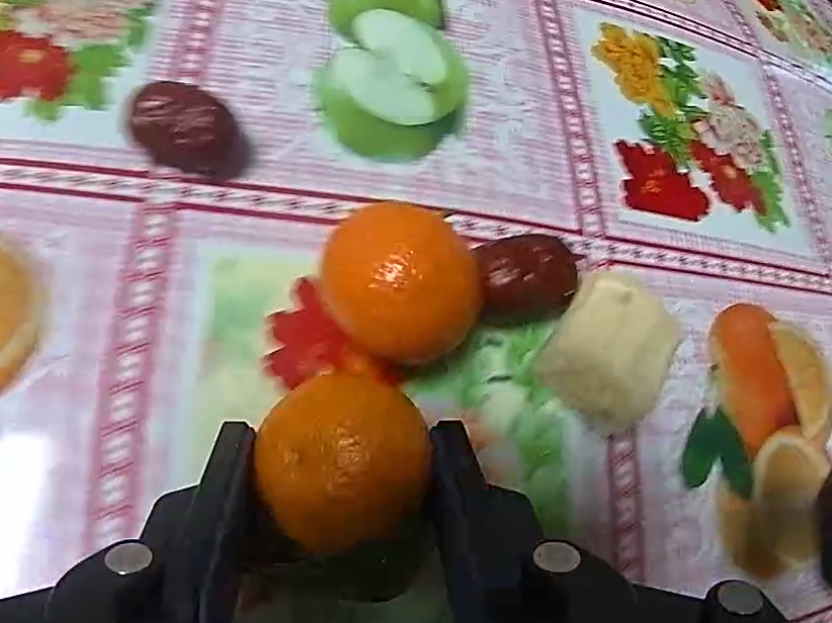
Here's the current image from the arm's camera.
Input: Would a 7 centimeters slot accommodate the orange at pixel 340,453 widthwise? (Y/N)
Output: Y
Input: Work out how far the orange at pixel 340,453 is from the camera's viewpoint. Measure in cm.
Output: 10.4 centimeters, roughly.
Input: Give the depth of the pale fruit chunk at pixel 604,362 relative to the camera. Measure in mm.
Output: The depth is 131 millimeters.
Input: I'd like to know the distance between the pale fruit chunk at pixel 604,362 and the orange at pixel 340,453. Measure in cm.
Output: 6.6 centimeters or so.
